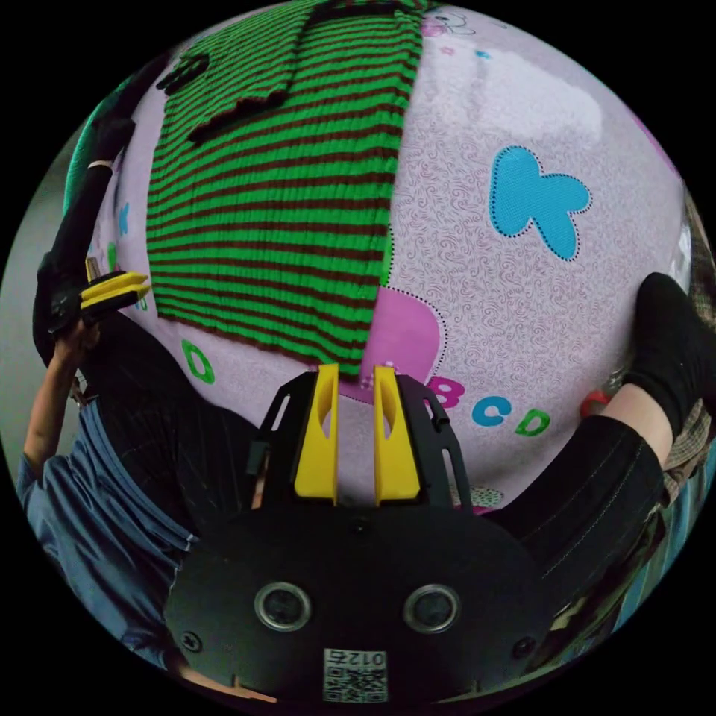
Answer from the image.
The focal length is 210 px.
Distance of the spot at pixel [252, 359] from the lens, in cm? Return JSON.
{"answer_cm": 16.6}
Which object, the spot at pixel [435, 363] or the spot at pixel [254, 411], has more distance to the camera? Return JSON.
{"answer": "spot at pixel [254, 411]"}
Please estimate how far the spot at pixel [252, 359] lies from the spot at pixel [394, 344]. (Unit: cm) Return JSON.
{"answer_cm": 12.1}
